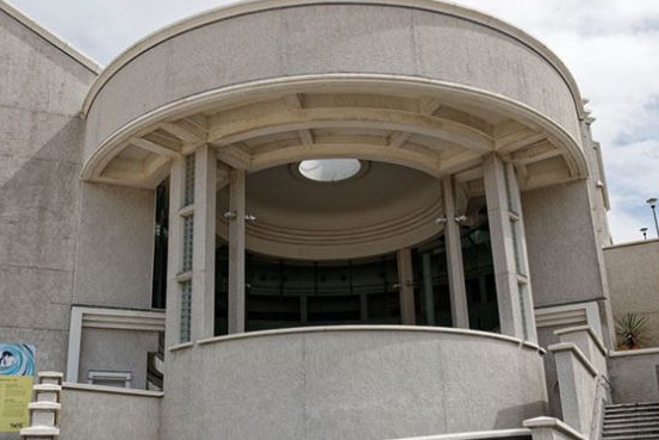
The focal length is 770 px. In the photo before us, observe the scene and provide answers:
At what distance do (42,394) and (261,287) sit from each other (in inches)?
512

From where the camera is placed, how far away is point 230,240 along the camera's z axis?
1735 cm

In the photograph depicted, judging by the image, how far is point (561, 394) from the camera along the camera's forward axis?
13142 mm

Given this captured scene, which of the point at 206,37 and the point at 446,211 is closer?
the point at 206,37

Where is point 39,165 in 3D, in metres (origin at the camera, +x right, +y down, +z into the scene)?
(-6.90, -1.31, 18.40)

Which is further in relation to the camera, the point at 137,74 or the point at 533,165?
the point at 533,165

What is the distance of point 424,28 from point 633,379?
9324mm

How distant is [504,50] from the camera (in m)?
16.2

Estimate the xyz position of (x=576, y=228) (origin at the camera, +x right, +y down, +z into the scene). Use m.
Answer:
(6.24, 0.21, 19.55)

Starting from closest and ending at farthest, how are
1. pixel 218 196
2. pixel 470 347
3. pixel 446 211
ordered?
pixel 470 347 < pixel 446 211 < pixel 218 196

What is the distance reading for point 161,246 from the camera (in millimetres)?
19934

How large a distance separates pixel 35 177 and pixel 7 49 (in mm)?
3341

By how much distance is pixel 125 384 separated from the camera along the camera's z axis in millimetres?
17606

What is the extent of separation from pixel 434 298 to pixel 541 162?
21.1 ft

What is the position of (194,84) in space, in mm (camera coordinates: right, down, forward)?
(-2692, -2716, 15448)

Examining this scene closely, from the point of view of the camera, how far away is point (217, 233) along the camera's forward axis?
22.7m

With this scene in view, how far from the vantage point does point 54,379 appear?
13718 millimetres

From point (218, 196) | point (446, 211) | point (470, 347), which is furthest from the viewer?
point (218, 196)

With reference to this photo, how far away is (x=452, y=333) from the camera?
14.6 m

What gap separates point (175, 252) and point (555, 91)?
9.08 meters

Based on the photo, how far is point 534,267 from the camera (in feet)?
64.7

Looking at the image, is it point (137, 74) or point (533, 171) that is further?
point (533, 171)

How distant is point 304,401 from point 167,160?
22.5 ft
